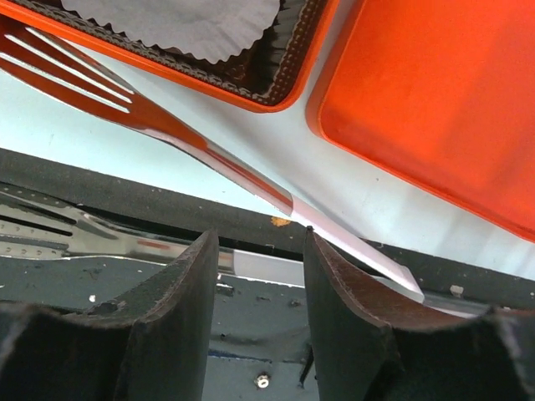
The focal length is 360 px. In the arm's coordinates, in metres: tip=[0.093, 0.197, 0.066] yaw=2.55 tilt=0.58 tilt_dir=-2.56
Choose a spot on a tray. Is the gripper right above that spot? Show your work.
Tray: pixel (464, 93)
Where the gripper would land: (236, 194)
Gap right in the picture ≈ 0.142 m
Gap up in the picture ≈ 0.052 m
Picture right, in the arm's axes = (cos(yaw), sin(yaw)) = (cos(2.55), sin(2.55)) = (-0.830, 0.558)
Picture up, in the arm's axes = (-sin(yaw), cos(yaw)) = (-0.558, -0.830)
Move = gap right × picture right + gap up × picture up = 0.142 × (-0.830, 0.558) + 0.052 × (-0.558, -0.830) = (-0.147, 0.036) m
New position = tip + move = (0.093, 0.197) + (-0.147, 0.036) = (-0.054, 0.233) m
Length of the move = √((-0.147)² + 0.036²) = 0.151 m
Lined up (within 0.02 m)? 0.151 ≥ 0.02, so no
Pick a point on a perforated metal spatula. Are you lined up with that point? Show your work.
Perforated metal spatula: pixel (26, 52)
Where the gripper would land: (236, 194)
Gap right in the picture ≈ -0.082 m
Gap up in the picture ≈ 0.073 m
Picture right, in the arm's axes = (cos(yaw), sin(yaw)) = (cos(2.55), sin(2.55)) = (-0.830, 0.558)
Picture up, in the arm's axes = (-sin(yaw), cos(yaw)) = (-0.558, -0.830)
Move = gap right × picture right + gap up × picture up = -0.082 × (-0.830, 0.558) + 0.073 × (-0.558, -0.830) = (0.027, -0.106) m
New position = tip + move = (0.093, 0.197) + (0.027, -0.106) = (0.120, 0.091) m
Length of the move = √(0.027² + (-0.106)²) = 0.109 m
Lined up (within 0.02 m)? 0.109 ≥ 0.02, so no
